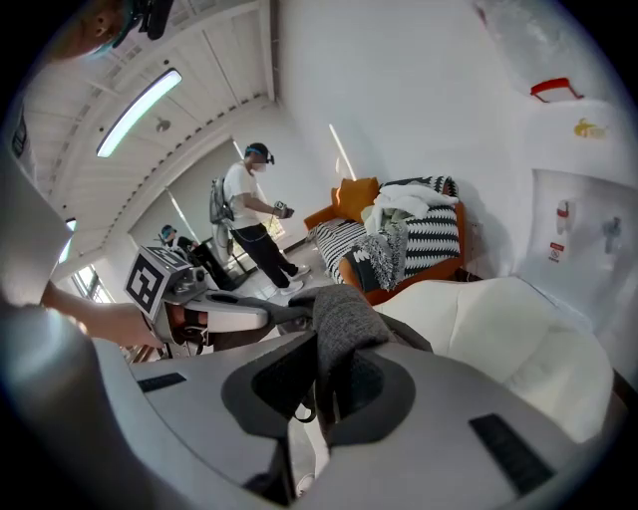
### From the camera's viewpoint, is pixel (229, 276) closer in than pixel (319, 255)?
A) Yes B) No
B

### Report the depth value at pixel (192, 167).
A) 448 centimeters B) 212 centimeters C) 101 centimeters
B

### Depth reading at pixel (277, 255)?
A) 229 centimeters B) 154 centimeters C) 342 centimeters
B

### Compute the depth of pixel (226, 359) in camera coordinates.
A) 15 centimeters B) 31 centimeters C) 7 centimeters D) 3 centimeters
C

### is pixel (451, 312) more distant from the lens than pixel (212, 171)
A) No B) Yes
A

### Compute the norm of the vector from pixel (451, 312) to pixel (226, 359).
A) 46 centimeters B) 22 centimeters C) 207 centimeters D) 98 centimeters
A

